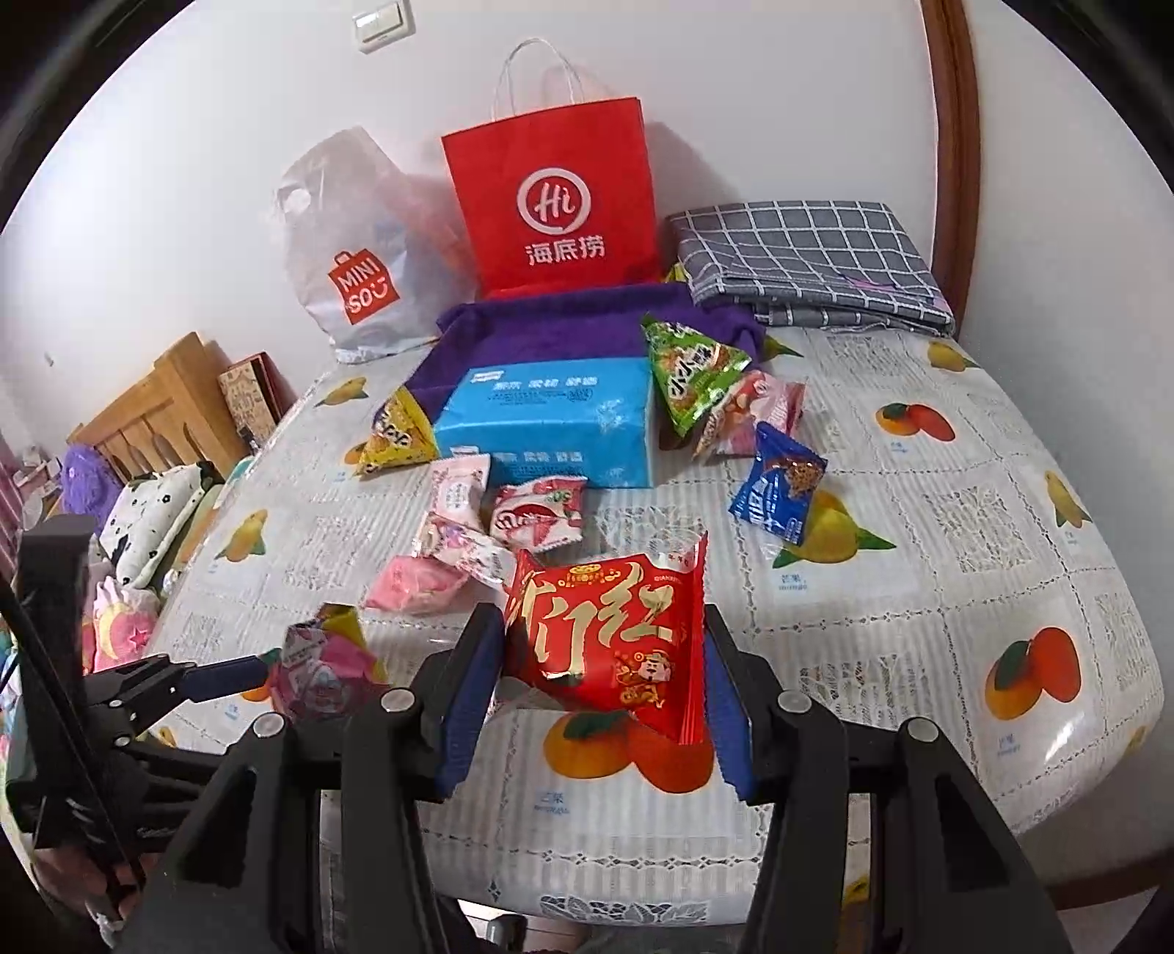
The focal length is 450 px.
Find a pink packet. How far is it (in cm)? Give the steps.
Position in the image: (540, 514)
Edges: (493, 512), (582, 515)
Size in the image = sqrt((582 - 493)^2 + (515 - 512)^2) = 89 px
True size: about 5.8 cm
Depth = focal length * true size / size in the image = 450 * 5.8 / 89 = 29.3 cm
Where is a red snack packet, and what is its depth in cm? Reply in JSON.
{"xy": [609, 634], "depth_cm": 10.6}
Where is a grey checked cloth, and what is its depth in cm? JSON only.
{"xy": [825, 263], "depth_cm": 45.8}
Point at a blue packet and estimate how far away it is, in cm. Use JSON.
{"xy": [780, 485], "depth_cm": 25.7}
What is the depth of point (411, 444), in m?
0.356
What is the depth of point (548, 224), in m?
0.455
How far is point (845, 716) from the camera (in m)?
0.181
